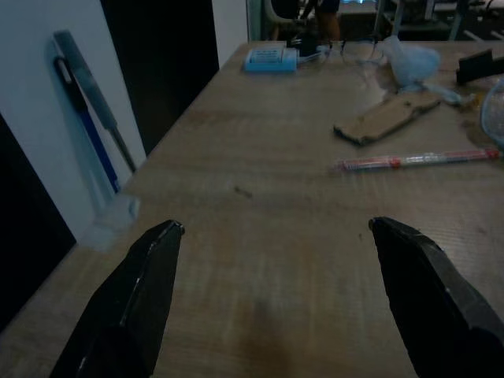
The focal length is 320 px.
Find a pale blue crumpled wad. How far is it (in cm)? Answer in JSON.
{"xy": [414, 61], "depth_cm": 42.3}
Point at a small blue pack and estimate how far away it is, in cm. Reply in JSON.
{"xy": [268, 57], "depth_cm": 52.1}
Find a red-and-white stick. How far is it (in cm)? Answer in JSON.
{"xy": [417, 160], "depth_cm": 28.5}
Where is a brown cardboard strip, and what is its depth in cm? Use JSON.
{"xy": [386, 119], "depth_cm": 34.8}
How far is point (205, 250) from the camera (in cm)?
22.1
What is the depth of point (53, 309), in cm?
19.2
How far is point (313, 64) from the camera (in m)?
0.532
